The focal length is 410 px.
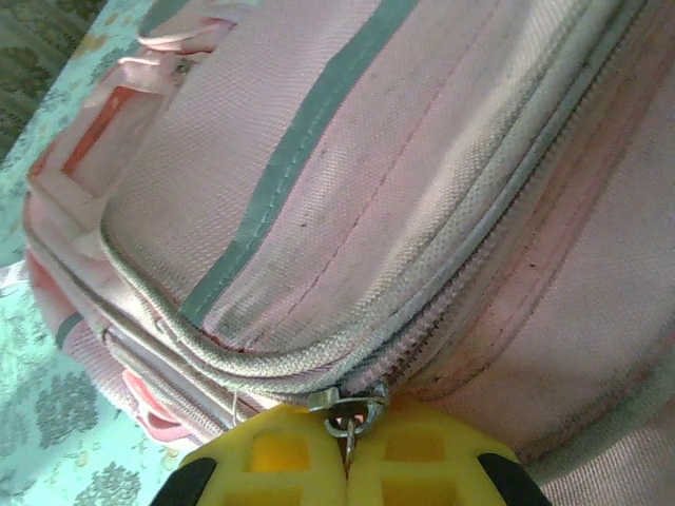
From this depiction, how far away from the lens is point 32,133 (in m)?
0.51

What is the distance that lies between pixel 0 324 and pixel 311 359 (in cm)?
43.6

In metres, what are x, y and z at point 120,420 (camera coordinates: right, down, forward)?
(-0.143, 0.109, 0.265)

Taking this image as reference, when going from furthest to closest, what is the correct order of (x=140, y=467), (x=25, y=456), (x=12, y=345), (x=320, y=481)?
(x=12, y=345)
(x=25, y=456)
(x=140, y=467)
(x=320, y=481)

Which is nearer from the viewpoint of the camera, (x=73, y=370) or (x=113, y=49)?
(x=73, y=370)

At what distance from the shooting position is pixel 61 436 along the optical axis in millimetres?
284

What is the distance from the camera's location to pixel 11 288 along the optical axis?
15.40 inches

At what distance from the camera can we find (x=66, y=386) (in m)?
0.30

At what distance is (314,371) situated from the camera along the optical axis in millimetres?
72

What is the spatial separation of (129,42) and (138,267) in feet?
1.58

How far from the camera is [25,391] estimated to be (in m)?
0.32

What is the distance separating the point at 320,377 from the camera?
0.233ft

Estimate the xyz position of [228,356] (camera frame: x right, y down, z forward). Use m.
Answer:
(-0.022, 0.020, 0.079)

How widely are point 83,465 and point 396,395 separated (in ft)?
0.91

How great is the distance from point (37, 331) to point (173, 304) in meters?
0.33

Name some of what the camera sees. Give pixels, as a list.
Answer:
- bag (348, 157)

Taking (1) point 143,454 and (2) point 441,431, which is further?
(1) point 143,454

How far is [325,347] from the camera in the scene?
70 mm
